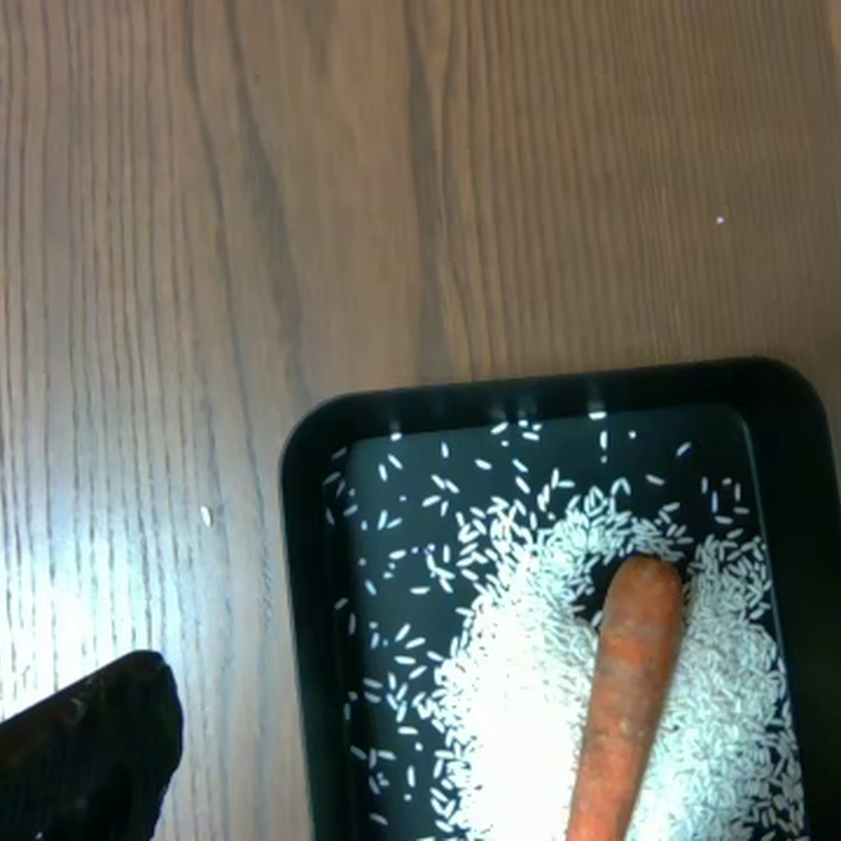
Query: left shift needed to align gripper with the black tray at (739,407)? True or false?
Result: False.
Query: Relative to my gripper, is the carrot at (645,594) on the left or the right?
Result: Right.
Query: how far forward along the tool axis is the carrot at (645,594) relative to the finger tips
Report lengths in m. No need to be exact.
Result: 0.14 metres.
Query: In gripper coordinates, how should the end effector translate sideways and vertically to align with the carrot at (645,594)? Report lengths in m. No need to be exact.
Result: Right: 0.04 metres, down: 0.10 metres.
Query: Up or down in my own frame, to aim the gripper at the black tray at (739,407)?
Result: Down.
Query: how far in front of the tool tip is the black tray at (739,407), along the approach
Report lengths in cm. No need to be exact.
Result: 20 centimetres.
